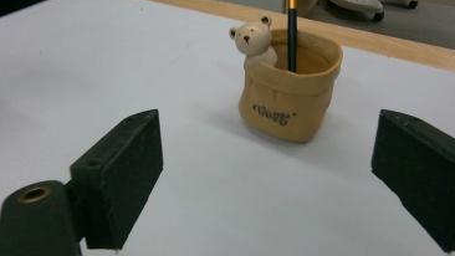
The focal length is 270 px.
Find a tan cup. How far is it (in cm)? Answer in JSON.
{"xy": [286, 97], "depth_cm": 20.8}
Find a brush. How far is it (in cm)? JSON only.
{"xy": [292, 25], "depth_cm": 22.4}
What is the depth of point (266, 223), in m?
0.192
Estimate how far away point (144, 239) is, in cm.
18.6
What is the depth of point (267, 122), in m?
0.232
